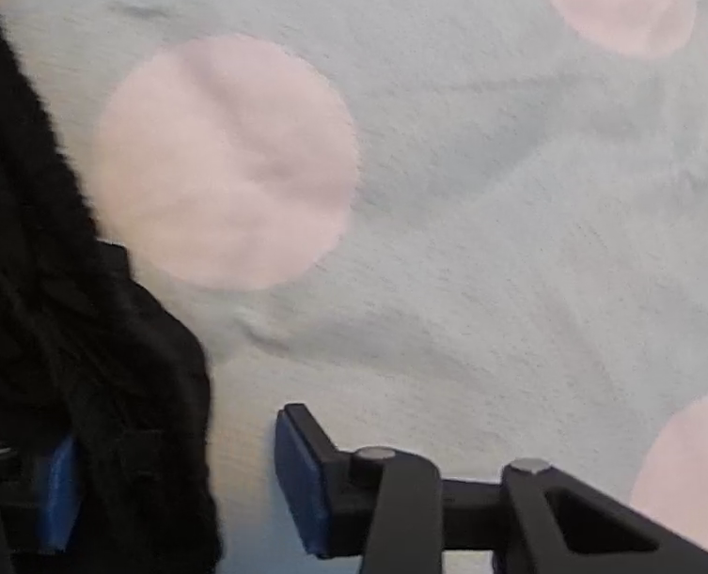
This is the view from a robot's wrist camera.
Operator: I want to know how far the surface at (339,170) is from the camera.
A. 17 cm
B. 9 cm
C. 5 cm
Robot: A. 17 cm
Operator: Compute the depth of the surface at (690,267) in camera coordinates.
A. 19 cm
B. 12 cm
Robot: A. 19 cm
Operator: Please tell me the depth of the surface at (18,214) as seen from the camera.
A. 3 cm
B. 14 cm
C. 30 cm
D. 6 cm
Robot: B. 14 cm
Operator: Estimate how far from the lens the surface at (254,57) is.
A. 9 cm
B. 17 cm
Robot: B. 17 cm
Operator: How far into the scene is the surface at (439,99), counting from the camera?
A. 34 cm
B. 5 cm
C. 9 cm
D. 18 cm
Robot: D. 18 cm
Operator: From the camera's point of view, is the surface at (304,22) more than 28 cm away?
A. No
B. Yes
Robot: A. No
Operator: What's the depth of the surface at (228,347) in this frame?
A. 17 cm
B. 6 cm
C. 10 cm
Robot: A. 17 cm
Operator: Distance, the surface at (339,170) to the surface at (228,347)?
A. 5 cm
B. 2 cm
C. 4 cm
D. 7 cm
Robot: A. 5 cm
